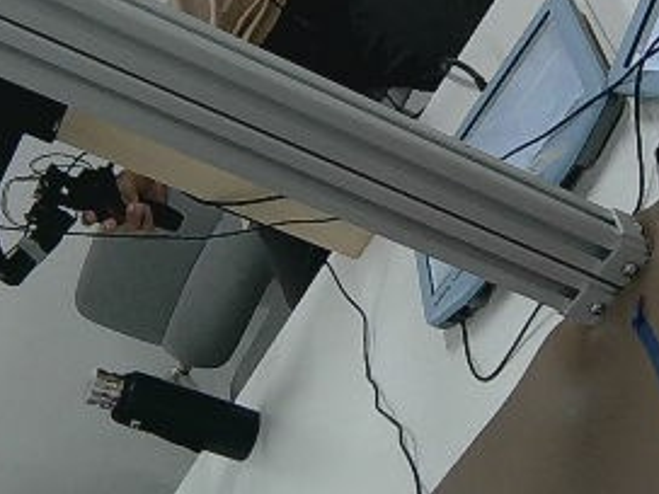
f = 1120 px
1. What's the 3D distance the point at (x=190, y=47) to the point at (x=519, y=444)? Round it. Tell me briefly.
approx 33 cm
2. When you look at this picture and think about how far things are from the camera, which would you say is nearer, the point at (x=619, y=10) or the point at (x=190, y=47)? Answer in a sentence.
That's the point at (x=190, y=47).
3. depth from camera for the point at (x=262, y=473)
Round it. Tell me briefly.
Somewhere near 144 cm.
